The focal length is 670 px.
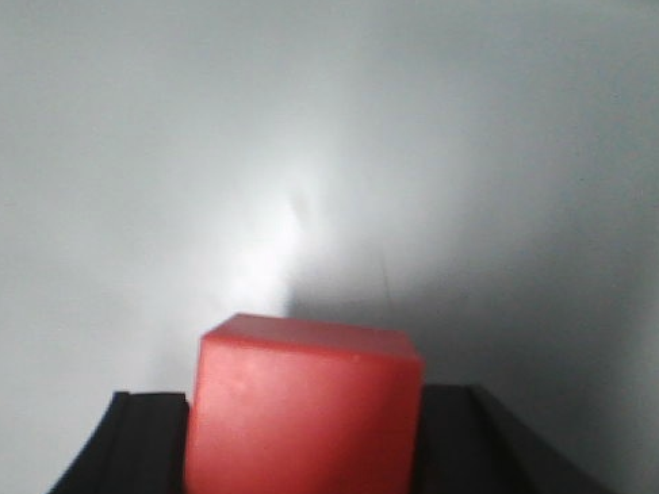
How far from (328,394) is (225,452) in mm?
17

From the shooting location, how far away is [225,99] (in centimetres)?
17.6

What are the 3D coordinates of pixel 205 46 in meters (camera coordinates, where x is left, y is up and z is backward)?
(0.033, 0.053, -0.177)

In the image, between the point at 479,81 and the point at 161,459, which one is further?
the point at 479,81

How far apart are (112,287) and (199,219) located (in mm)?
30

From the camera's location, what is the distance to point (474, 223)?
0.557ft

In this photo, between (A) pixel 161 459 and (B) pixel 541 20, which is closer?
(A) pixel 161 459

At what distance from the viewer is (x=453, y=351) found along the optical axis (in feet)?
0.555

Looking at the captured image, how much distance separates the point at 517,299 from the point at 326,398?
0.280 feet

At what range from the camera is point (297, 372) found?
0.319 ft

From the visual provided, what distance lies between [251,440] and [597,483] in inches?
1.81

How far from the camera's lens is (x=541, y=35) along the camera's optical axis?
170 mm

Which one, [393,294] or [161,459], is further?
[393,294]

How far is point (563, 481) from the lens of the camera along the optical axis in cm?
8.6

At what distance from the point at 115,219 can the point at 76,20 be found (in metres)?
0.055

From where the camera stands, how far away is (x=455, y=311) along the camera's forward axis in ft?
0.556

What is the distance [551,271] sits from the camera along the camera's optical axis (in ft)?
0.551

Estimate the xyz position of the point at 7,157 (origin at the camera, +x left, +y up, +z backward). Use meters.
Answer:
(0.089, 0.025, -0.182)

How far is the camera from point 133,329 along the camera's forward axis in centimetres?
17.7

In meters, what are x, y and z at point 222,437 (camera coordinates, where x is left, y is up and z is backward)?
(0.016, -0.028, -0.097)

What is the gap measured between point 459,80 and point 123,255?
0.322ft
